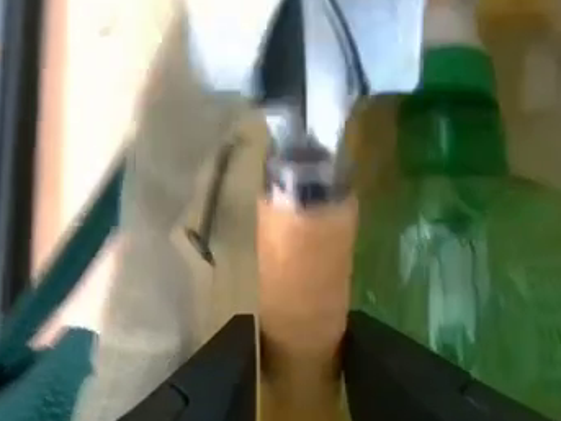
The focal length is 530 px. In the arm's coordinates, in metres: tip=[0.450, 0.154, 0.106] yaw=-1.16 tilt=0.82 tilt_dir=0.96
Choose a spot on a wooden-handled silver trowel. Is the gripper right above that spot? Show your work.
Wooden-handled silver trowel: pixel (309, 36)
Where the gripper would land: (412, 367)
Error right in the picture ≈ 0.022 m, ignoring height (the point only appears left of the landing spot because of the viewpoint)
Error up in the picture ≈ 0.036 m
Picture right, in the arm's axes = (cos(yaw), sin(yaw)) = (cos(-1.16), sin(-1.16)) = (0.399, -0.917)
Picture up, in the arm's axes = (-sin(yaw), cos(yaw)) = (0.917, 0.399)
Move = error right × picture right + error up × picture up = 0.022 × (0.399, -0.917) + 0.036 × (0.917, 0.399) = (0.042, -0.006) m
Goal = tip + move = (0.450, 0.154) + (0.042, -0.006) = (0.492, 0.148) m
Length of the move = √(0.042² + (-0.006)²) = 0.042 m
Lined up (within 0.02 m)? 0.042 ≥ 0.02, so no
